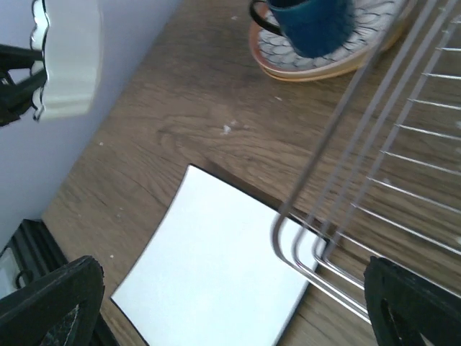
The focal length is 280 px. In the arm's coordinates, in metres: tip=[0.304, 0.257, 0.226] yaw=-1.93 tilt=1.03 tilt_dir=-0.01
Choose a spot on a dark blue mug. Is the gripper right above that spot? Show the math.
Dark blue mug: at (315, 27)
Going straight down, the gripper lands at: (347, 307)
Gap right in the picture: about 0.034 m, after correcting for the viewing angle (in raw pixels, the point is left of the landing spot)
Gap up in the picture: about 0.277 m
Picture right, in the arm's axes = (cos(yaw), sin(yaw)) = (cos(-1.93), sin(-1.93)) = (-0.352, -0.936)
Picture up, in the arm's axes = (-sin(yaw), cos(yaw)) = (0.936, -0.352)
Move = gap right * picture right + gap up * picture up = 0.034 * (-0.352, -0.936) + 0.277 * (0.936, -0.352) = (0.247, -0.129) m
New position = tip + move = (0.304, 0.257) + (0.247, -0.129) = (0.551, 0.128) m
Distance to move = sqrt(0.247^2 + (-0.129)^2) = 0.279 m
Lined up (within 0.02 m)? 0.279 >= 0.02, so no
